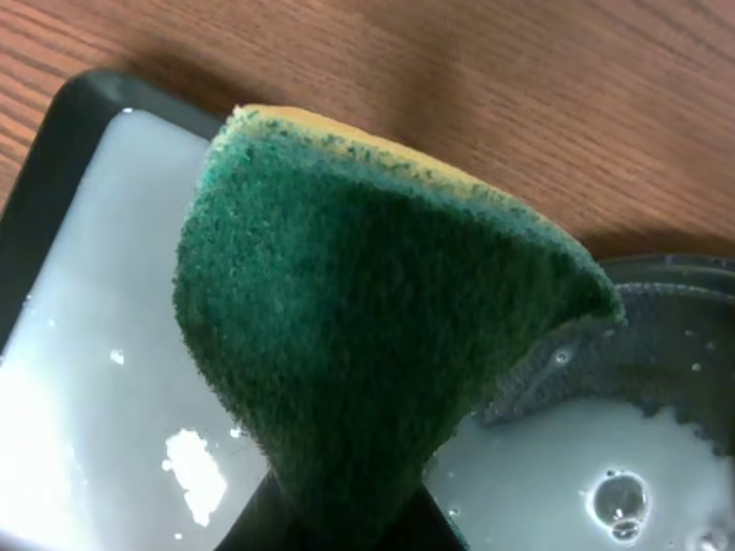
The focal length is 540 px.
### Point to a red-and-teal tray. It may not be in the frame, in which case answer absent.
absent

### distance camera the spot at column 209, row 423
28.5 cm.

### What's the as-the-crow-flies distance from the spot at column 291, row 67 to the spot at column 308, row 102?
2.0 cm.

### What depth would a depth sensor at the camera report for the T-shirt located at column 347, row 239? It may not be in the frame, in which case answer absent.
absent

